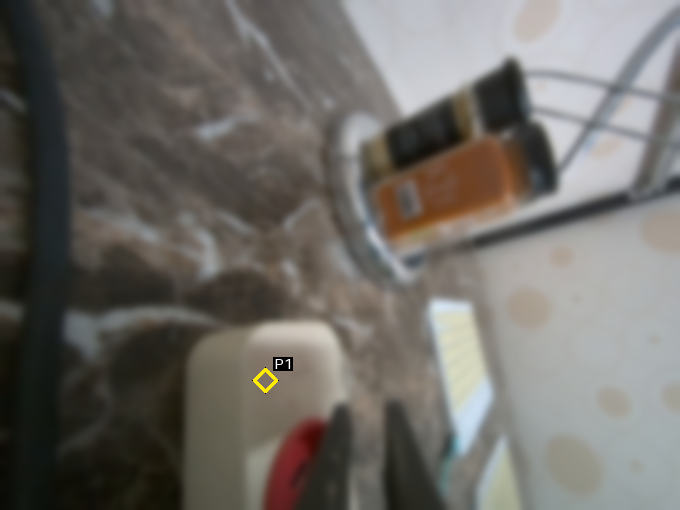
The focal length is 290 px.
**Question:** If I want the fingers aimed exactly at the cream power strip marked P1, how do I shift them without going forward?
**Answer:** 29 mm left / 20 mm up

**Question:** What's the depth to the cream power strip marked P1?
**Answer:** 83 mm

